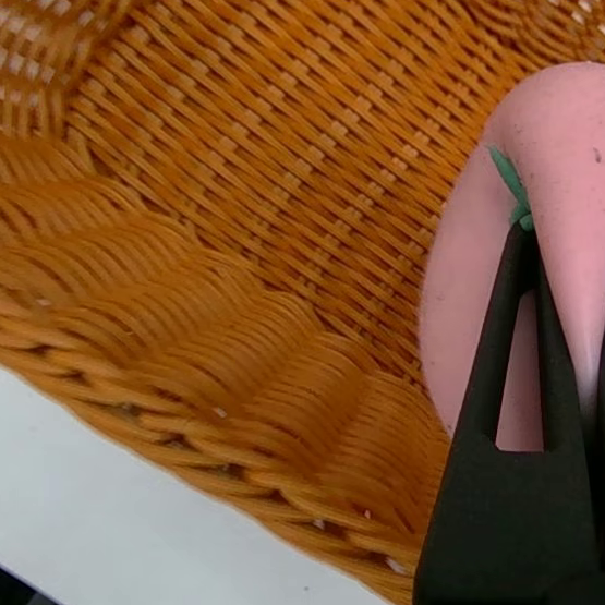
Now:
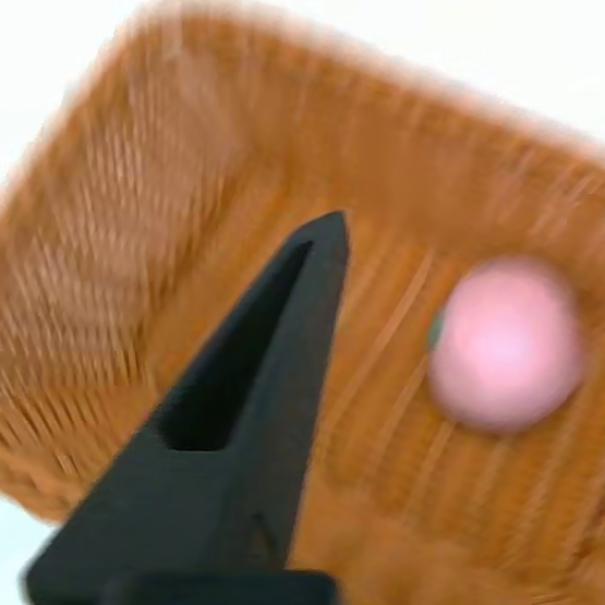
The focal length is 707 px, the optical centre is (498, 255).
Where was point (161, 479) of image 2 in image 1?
on the gripper
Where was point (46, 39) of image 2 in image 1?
out of view
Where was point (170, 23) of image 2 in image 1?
out of view
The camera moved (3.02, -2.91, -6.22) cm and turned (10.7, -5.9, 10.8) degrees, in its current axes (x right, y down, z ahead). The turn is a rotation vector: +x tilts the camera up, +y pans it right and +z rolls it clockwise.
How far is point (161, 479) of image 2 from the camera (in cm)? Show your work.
In image 1: it moves with the camera, so can't triangulate
Depth by eye ≈ 7.3 cm
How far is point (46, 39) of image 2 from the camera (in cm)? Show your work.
In image 1: out of view, so can't triangulate
Depth by eye ≈ 41.6 cm
